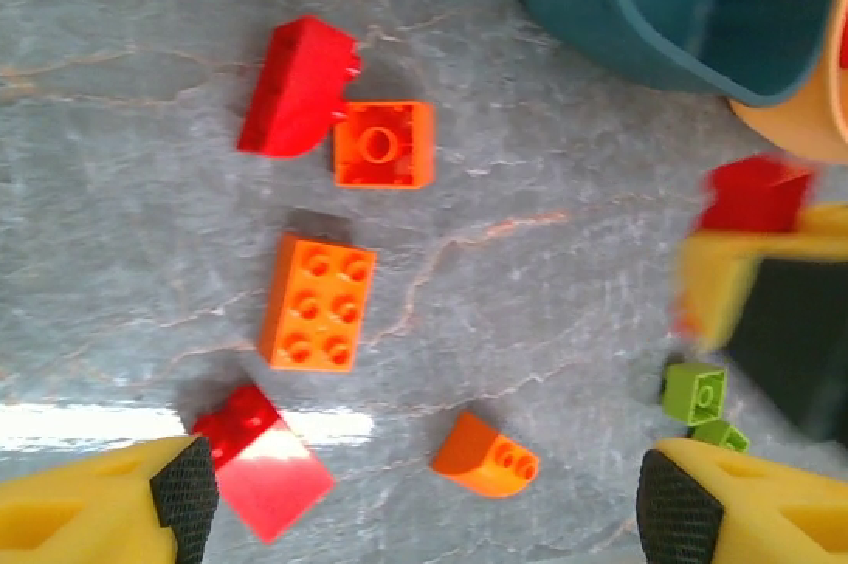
Treated as a south-up map, would the orange sloped brick located at 484,454 lie to the south of the orange square?
No.
In a Cartesian frame with y pointing up over the image, would subtracting the y of the orange square from the y of the orange sloped brick located at 484,454 give a negative or positive number?
Negative.
